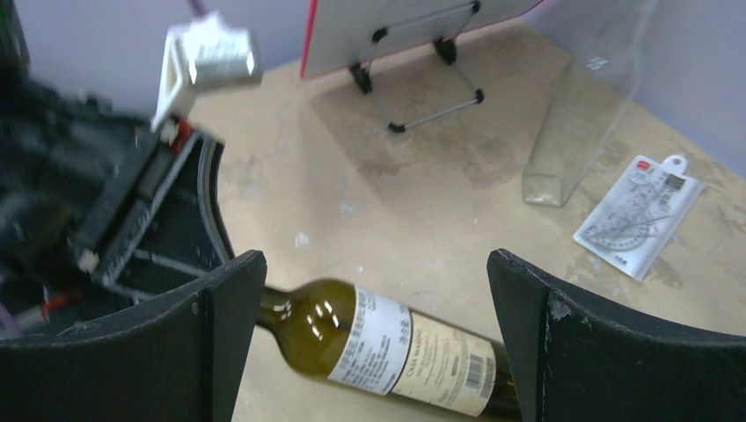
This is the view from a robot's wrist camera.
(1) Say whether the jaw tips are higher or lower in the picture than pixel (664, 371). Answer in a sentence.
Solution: The jaw tips are higher in the picture.
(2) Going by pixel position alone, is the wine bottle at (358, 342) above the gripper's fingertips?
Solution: No.
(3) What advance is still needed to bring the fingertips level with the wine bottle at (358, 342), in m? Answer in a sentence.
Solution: The fingertips would draw even with the wine bottle at (358, 342) after a forward move of 0.012 m.
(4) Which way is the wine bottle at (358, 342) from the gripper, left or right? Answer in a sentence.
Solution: To bring the tool in line with the wine bottle at (358, 342), nudge it left.
